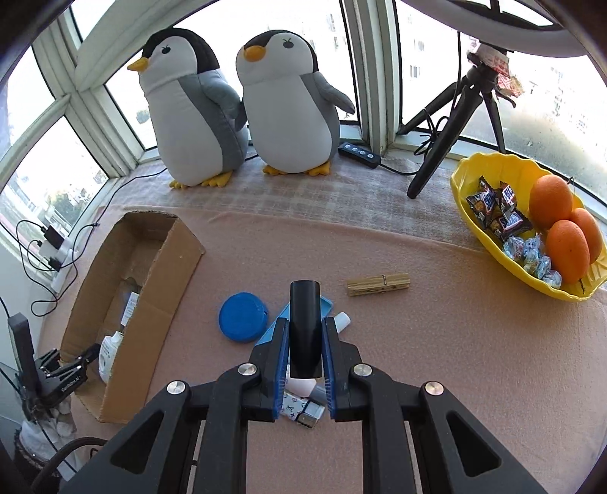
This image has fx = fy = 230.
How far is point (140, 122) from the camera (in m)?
0.449
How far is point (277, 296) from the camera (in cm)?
23.2
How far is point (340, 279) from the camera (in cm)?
22.8
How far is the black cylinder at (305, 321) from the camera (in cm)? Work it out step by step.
True span ≈ 5.1 cm
Endpoints: (305, 280), (305, 378)
Apparent span = 378 - 280 = 98 px
Distance from the camera = focal length × true span / apparent span = 230 × 5.1 / 98 = 12.0 cm
